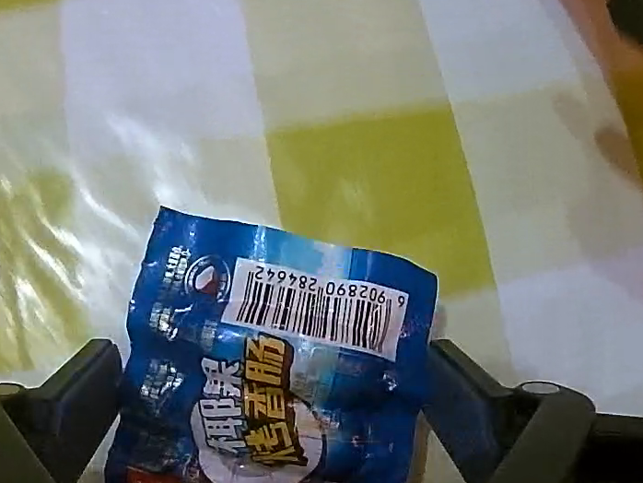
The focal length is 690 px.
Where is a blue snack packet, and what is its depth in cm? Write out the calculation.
Position in the image: (274, 375)
Edge pixels: (124, 376), (415, 419)
Size in the image = sqrt((415 - 124)^2 + (419 - 376)^2) = 294 px
Physical size ≈ 6.0 cm
Depth = focal length * physical size / size in the image = 690 * 6.0 / 294 = 14.1 cm
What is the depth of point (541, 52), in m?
0.19
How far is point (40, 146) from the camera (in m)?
0.18
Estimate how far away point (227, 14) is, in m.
0.19
